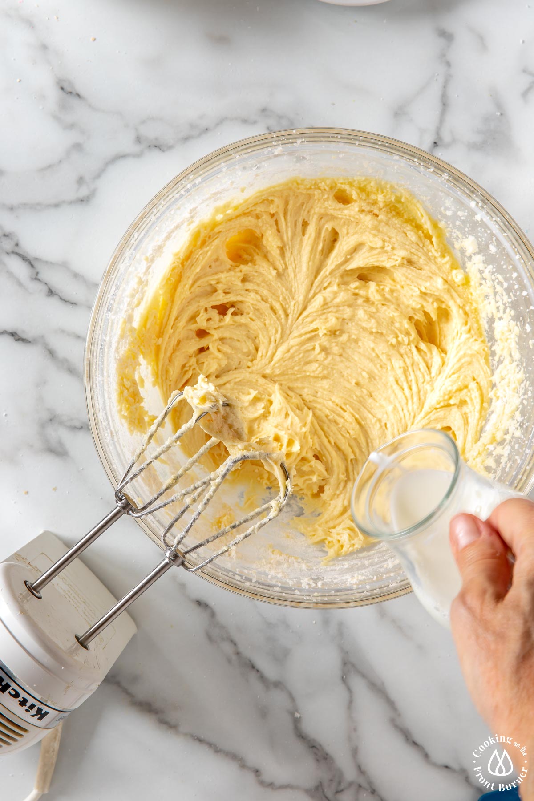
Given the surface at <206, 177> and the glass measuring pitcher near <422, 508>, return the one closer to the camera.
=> the glass measuring pitcher near <422, 508>
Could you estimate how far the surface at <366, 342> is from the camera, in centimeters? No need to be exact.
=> approximately 54cm
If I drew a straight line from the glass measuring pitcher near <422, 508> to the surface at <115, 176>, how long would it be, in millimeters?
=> approximately 289mm
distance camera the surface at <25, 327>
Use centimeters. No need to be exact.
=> approximately 54cm
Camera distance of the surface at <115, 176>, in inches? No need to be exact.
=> approximately 21in
